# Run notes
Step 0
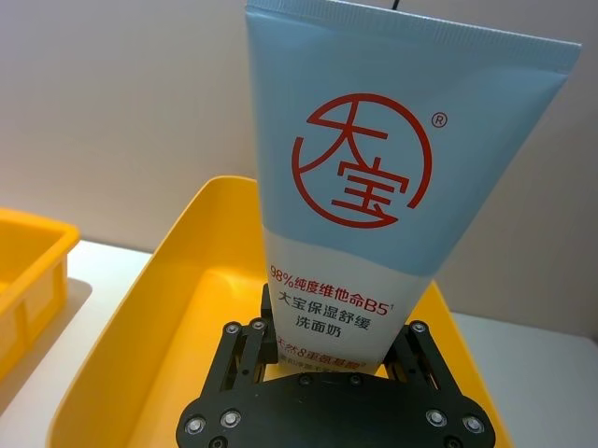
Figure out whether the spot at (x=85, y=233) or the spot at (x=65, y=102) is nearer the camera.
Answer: spot at (x=65, y=102)
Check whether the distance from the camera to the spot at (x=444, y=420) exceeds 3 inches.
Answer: yes
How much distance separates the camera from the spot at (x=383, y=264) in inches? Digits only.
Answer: 4.1
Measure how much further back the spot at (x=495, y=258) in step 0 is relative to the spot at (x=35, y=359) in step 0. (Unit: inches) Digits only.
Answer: 6.7
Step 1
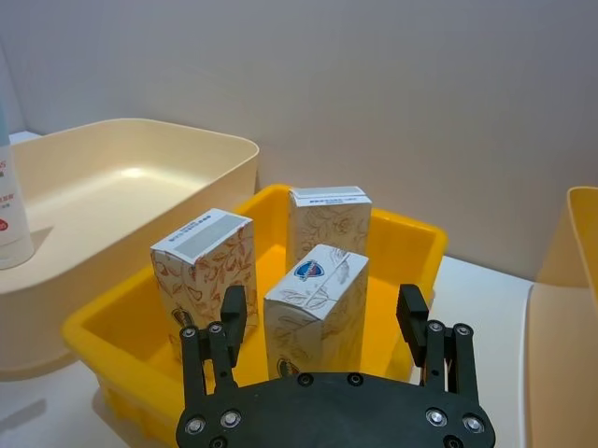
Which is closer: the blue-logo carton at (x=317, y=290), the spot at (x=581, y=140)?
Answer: blue-logo carton at (x=317, y=290)
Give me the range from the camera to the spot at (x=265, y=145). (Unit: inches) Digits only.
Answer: 18.6
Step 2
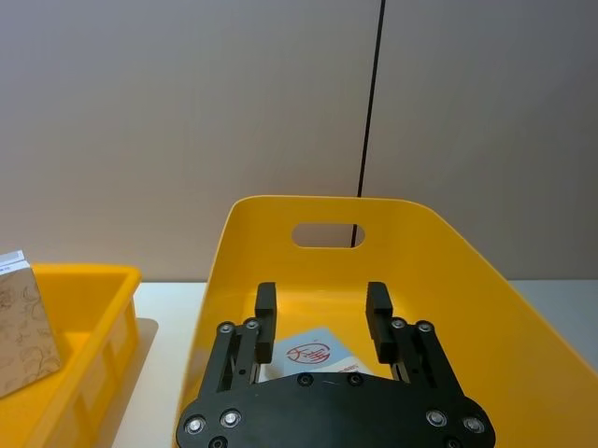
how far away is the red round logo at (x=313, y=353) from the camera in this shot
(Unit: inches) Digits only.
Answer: 13.3
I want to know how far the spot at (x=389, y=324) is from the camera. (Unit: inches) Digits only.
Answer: 5.9
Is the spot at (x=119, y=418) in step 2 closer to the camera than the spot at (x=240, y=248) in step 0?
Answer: yes
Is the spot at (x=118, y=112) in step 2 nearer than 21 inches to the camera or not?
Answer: yes
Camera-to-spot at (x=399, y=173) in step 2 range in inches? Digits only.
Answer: 15.9
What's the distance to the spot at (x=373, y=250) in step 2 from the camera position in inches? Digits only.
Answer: 16.3
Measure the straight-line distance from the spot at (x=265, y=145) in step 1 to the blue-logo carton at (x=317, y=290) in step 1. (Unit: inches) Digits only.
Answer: 12.5
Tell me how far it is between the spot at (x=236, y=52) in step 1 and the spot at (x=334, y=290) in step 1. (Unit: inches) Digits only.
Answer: 13.8
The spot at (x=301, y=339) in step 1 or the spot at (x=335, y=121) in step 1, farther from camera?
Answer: spot at (x=335, y=121) in step 1
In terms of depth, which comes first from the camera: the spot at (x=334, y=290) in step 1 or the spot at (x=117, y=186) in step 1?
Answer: spot at (x=334, y=290) in step 1
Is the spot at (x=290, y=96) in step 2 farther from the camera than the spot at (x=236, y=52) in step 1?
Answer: no
